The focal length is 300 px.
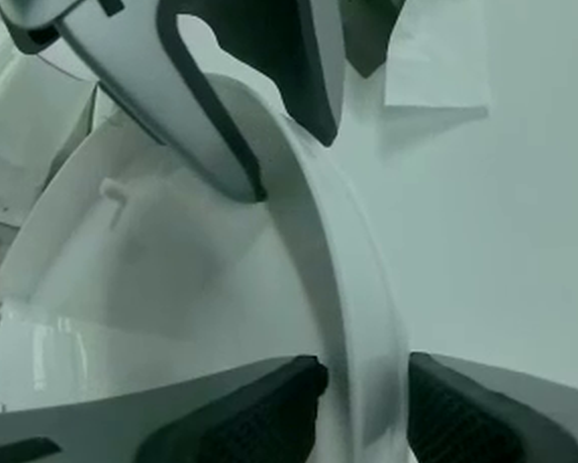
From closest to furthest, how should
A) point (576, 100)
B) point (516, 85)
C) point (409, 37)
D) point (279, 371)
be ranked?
point (279, 371), point (576, 100), point (516, 85), point (409, 37)

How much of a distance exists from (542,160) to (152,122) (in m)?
0.278

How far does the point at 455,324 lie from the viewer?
24.0cm

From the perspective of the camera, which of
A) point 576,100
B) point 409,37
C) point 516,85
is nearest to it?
point 576,100

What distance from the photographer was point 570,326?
17.2 centimetres

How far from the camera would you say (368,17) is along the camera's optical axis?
290 mm

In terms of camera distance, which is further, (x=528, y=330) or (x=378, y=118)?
(x=378, y=118)

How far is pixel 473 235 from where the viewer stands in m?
0.237

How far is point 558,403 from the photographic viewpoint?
0.167ft

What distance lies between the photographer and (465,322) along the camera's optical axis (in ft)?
0.768

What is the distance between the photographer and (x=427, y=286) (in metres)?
0.262

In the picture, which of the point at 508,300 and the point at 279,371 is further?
the point at 508,300

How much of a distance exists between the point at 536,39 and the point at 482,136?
120 millimetres

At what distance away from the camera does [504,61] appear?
0.223 metres

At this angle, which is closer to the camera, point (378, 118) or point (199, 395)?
point (199, 395)

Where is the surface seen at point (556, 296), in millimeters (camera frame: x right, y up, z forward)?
(208, -57, 183)

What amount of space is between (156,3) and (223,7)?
6.6 centimetres

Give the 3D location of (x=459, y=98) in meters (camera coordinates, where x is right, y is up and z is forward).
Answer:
(0.161, 0.130, 0.248)

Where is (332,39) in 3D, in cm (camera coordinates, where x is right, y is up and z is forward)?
(1.7, 9.0, 12.7)

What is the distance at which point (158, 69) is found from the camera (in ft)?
0.300

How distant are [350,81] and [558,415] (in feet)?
1.263

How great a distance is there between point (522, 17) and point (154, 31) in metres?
0.338

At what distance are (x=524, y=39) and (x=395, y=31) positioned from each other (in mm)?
137
